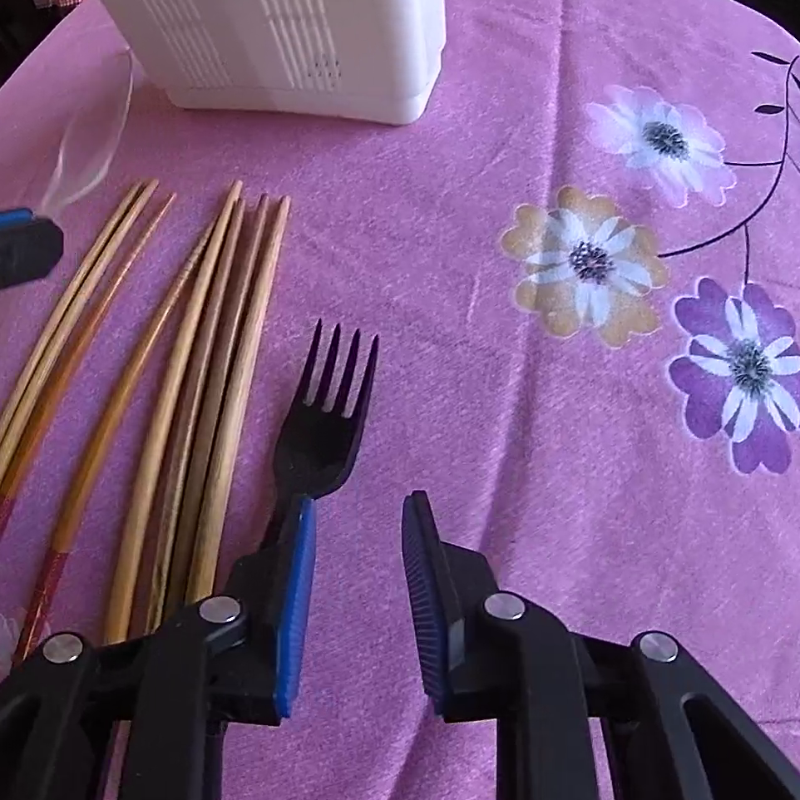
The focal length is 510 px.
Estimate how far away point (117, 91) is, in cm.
24.4
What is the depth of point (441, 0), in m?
0.159
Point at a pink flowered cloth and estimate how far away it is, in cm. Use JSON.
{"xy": [614, 262], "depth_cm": 16.3}
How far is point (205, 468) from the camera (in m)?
0.162
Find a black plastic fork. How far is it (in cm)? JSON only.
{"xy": [319, 438], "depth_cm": 16.0}
